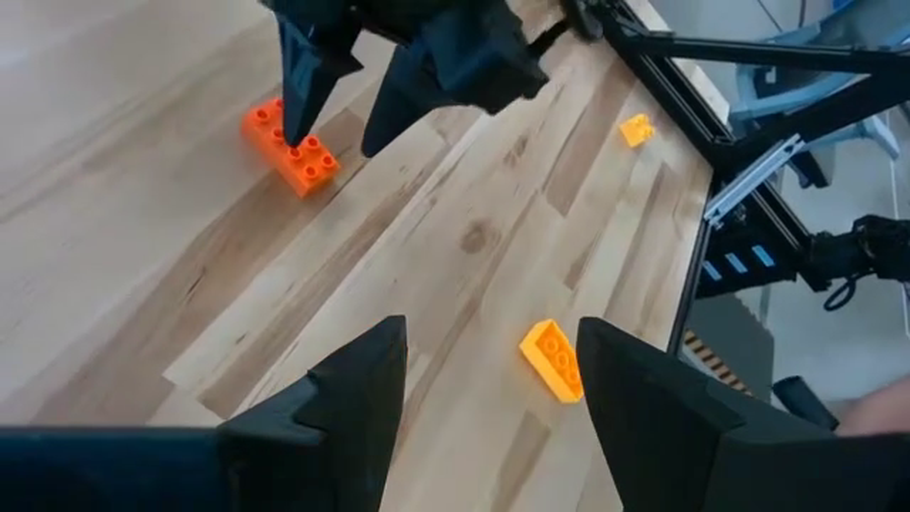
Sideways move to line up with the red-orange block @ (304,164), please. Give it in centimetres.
11.7 centimetres to the left.

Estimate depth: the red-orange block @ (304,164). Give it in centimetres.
About 31.9 centimetres.

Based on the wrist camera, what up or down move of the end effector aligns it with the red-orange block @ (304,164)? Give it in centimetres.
0.9 centimetres up.

